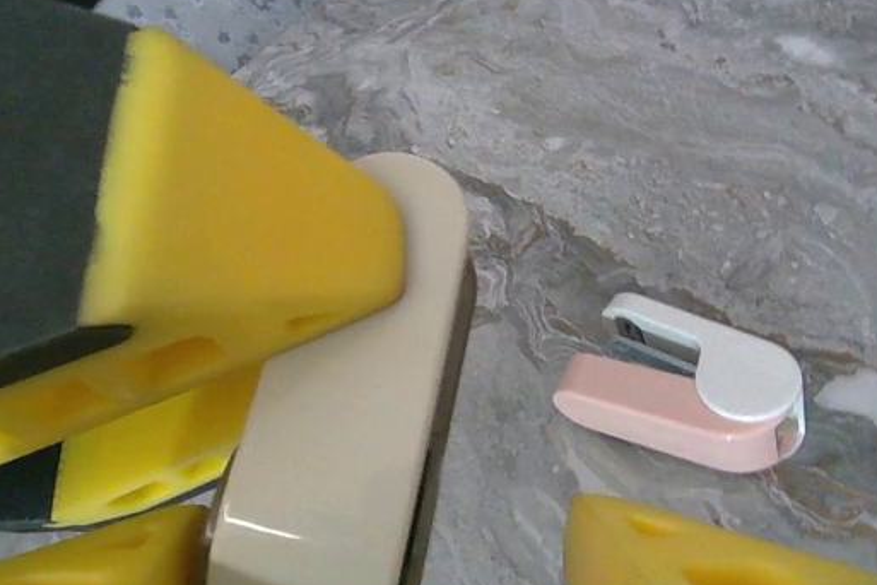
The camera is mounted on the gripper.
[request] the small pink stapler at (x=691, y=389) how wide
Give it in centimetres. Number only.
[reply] 4.0
